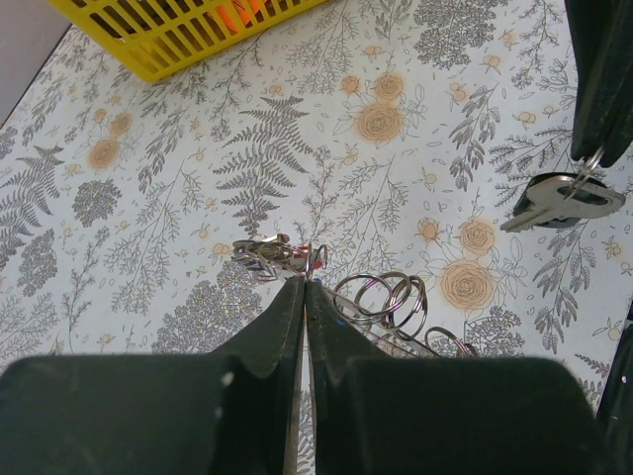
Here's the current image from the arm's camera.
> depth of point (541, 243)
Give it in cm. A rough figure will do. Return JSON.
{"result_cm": 30}
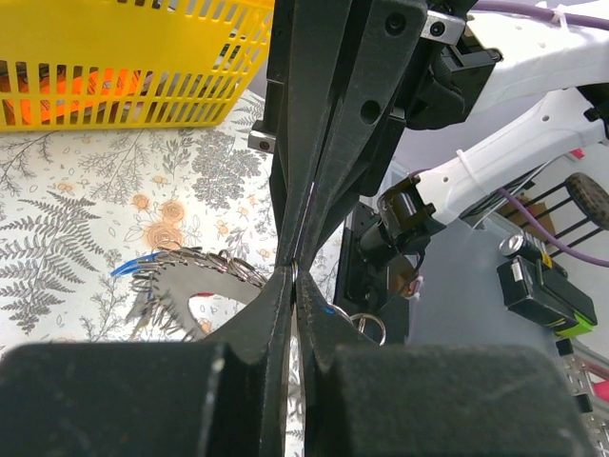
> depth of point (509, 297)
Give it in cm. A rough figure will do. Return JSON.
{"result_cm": 71}
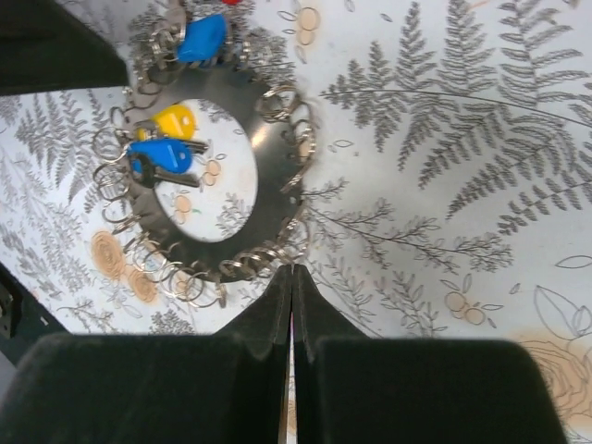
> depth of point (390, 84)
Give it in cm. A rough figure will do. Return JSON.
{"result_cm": 16}
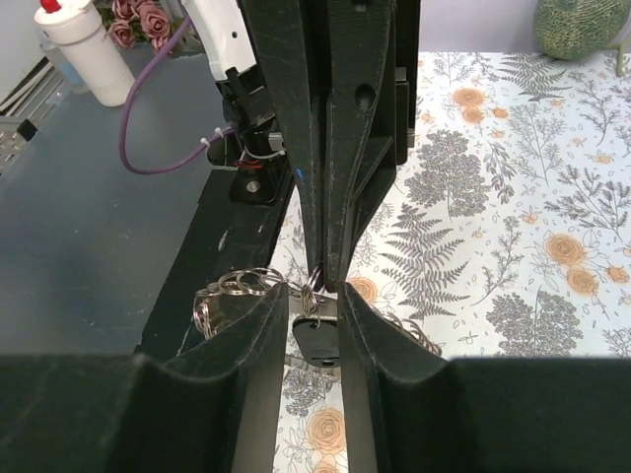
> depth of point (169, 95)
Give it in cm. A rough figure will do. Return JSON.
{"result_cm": 70}
